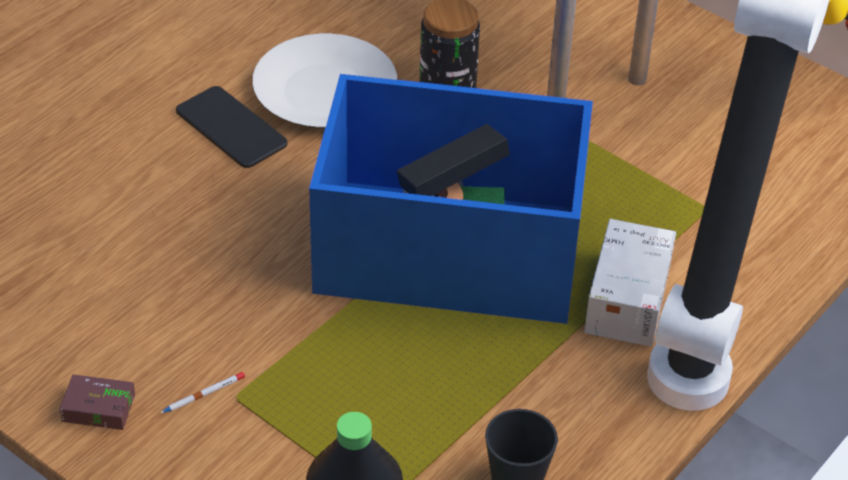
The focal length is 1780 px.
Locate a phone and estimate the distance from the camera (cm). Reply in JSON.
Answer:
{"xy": [231, 126], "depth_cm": 228.1}

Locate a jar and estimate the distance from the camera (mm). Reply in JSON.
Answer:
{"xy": [449, 44], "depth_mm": 2249}

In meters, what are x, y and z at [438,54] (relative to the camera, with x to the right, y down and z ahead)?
(0.018, -0.236, 2.264)

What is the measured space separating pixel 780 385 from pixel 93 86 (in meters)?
1.197

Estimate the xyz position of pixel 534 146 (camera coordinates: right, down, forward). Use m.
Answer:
(0.132, -0.112, 2.131)

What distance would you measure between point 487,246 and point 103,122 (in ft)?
1.943

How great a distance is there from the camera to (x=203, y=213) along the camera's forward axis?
2.180 metres

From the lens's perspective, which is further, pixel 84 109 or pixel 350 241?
pixel 84 109

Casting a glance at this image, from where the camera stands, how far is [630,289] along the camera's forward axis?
2.018m

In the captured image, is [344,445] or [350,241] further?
[350,241]

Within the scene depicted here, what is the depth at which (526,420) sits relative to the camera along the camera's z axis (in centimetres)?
188.0

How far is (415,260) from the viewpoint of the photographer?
2.022m

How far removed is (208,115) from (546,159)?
456mm

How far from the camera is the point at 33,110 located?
2.306 metres

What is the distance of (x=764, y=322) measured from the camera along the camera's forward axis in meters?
2.076

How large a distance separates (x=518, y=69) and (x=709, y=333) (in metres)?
0.613

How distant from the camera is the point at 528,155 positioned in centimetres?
214.3

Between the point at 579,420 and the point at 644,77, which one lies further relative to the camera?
the point at 644,77

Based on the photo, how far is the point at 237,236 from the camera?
215.3cm
